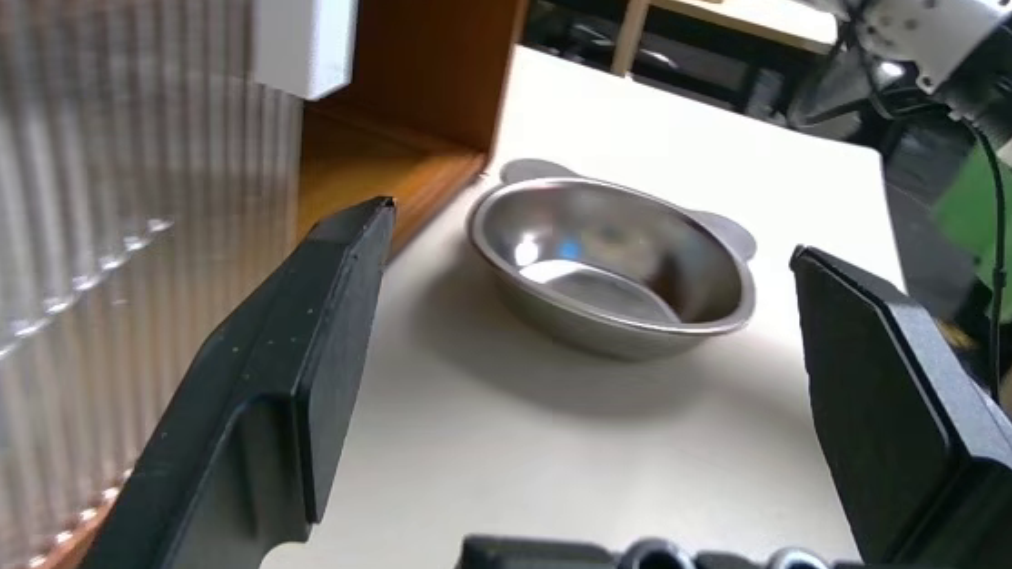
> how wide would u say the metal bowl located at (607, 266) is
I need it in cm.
The width across the metal bowl located at (607, 266) works out to 13.9 cm.
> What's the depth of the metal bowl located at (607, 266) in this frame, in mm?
The metal bowl located at (607, 266) lies at roughly 412 mm from the camera.
